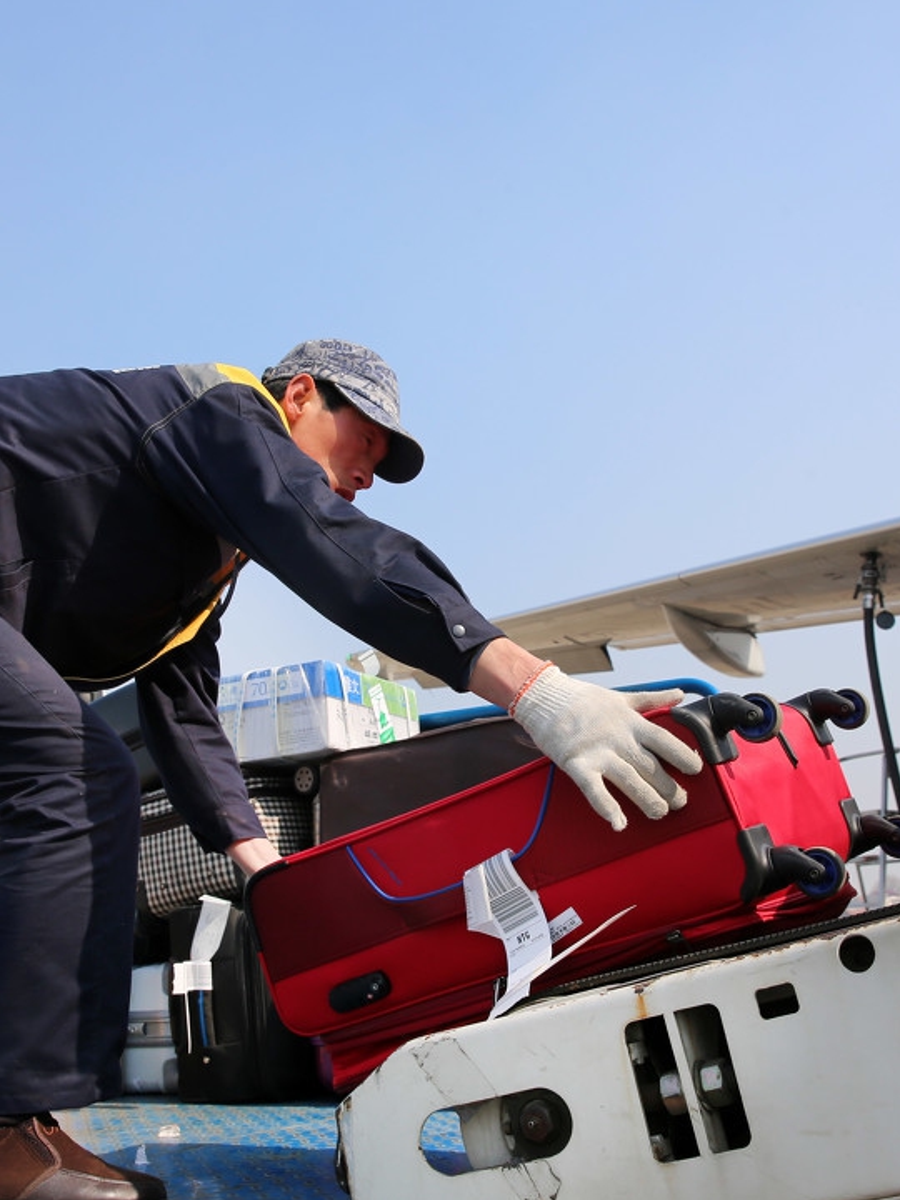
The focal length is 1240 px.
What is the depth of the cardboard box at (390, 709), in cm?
496.5
